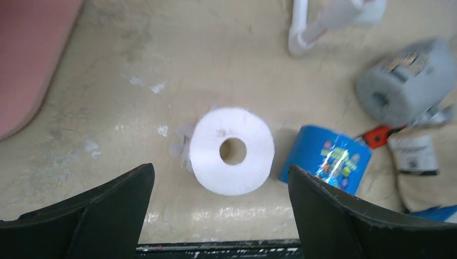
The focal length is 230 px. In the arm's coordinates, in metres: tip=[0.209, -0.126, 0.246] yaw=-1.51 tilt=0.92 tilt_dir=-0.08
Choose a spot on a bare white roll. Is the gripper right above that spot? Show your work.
Bare white roll: pixel (229, 175)
Going straight down, the gripper lands at: (203, 158)
Error right in the image: about 0.033 m
Error up in the image: about -0.021 m
Image right, in the arm's axes = (cos(yaw), sin(yaw)) = (cos(-1.51), sin(-1.51)) = (0.061, -0.998)
Image up, in the arm's axes = (-sin(yaw), cos(yaw)) = (0.998, 0.061)
Move = error right * image right + error up * image up = 0.033 * (0.061, -0.998) + (-0.021) * (0.998, 0.061) = (-0.019, -0.034) m
Goal = tip + move = (0.209, -0.126) + (-0.019, -0.034) = (0.190, -0.160) m
Distance to move = sqrt((-0.019)^2 + (-0.034)^2) = 0.039 m
Lined up (within 0.02 m)? 0.039 >= 0.02, so no
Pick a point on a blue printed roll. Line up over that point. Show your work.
Blue printed roll: pixel (326, 152)
Going straight down, the gripper lands at: (203, 158)
Error right in the image: about 0.171 m
Error up in the image: about 0.007 m
Image right, in the arm's axes = (cos(yaw), sin(yaw)) = (cos(-1.51), sin(-1.51)) = (0.061, -0.998)
Image up, in the arm's axes = (-sin(yaw), cos(yaw)) = (0.998, 0.061)
Move = error right * image right + error up * image up = 0.171 * (0.061, -0.998) + 0.007 * (0.998, 0.061) = (0.017, -0.170) m
Goal = tip + move = (0.209, -0.126) + (0.017, -0.170) = (0.226, -0.296) m
Distance to move = sqrt(0.017^2 + (-0.170)^2) = 0.171 m
Already lined up (within 0.02 m)? 0.171 >= 0.02, so no
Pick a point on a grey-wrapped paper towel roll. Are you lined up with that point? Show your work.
Grey-wrapped paper towel roll: pixel (408, 83)
Going straight down, the gripper lands at: (203, 158)
Error right in the image: about 0.317 m
Error up in the image: about 0.114 m
Image right, in the arm's axes = (cos(yaw), sin(yaw)) = (cos(-1.51), sin(-1.51)) = (0.061, -0.998)
Image up, in the arm's axes = (-sin(yaw), cos(yaw)) = (0.998, 0.061)
Move = error right * image right + error up * image up = 0.317 * (0.061, -0.998) + 0.114 * (0.998, 0.061) = (0.133, -0.309) m
Goal = tip + move = (0.209, -0.126) + (0.133, -0.309) = (0.342, -0.435) m
Distance to move = sqrt(0.133^2 + (-0.309)^2) = 0.336 m
Lined up (within 0.02 m)? 0.336 >= 0.02, so no
